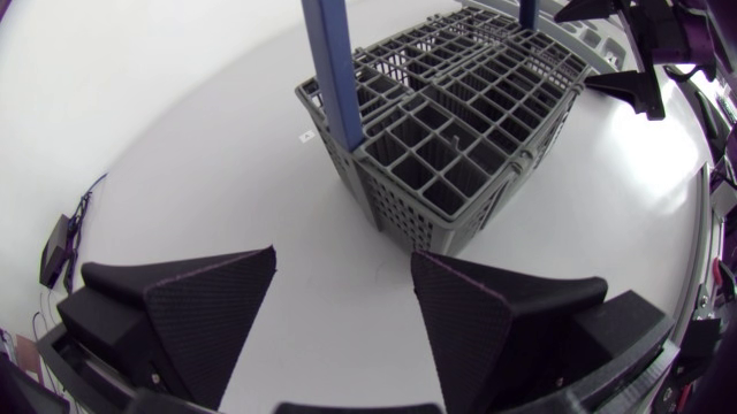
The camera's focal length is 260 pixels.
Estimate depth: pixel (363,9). 53.4 centimetres
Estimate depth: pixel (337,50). 9.6 centimetres
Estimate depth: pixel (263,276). 9.8 centimetres
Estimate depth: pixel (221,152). 34.7 centimetres
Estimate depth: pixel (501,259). 19.8 centimetres
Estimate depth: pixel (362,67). 17.2 centimetres
